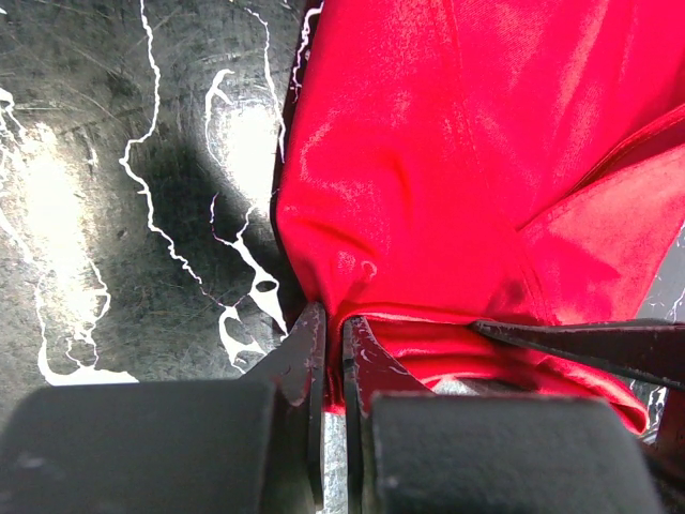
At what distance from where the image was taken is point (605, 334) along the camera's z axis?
0.135 metres

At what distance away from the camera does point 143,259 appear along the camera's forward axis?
0.130 m

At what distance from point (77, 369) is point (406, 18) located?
0.154 metres

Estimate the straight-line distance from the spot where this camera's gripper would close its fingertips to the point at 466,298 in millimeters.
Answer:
61

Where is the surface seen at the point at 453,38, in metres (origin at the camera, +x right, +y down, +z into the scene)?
(0.037, -0.075, 0.140)

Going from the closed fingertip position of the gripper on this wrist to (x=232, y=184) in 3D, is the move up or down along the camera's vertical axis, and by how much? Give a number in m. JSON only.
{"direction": "up", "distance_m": 0.043}

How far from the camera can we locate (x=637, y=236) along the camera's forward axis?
212 mm

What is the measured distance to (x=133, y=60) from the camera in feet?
0.361

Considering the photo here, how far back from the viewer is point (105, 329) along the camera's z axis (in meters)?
0.133

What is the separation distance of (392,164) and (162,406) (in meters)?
0.126

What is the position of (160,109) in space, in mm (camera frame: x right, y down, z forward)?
(-52, -43, 117)

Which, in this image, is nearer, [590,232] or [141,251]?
[141,251]

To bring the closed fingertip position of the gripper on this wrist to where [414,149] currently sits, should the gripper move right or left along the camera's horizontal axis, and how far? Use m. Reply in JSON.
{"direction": "right", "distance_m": 0.027}

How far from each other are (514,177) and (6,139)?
0.169m

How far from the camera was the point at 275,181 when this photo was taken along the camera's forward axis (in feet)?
0.451

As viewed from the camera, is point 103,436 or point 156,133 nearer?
point 103,436

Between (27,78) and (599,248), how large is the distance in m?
0.234

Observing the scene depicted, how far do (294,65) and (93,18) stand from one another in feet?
0.175

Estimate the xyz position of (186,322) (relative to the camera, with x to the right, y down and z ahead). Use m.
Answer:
(-0.054, 0.021, 0.143)

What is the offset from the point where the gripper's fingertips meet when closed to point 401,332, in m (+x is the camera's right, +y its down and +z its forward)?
(0.025, 0.009, 0.018)

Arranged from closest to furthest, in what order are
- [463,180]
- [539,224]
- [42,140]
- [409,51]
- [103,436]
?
[103,436] → [42,140] → [409,51] → [463,180] → [539,224]

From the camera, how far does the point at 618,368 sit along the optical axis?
5.04 inches

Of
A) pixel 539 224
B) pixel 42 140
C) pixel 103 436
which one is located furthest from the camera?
pixel 539 224

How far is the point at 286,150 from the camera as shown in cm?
13.5

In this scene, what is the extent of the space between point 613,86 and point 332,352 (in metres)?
0.165

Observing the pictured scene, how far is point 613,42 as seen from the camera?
0.170 m
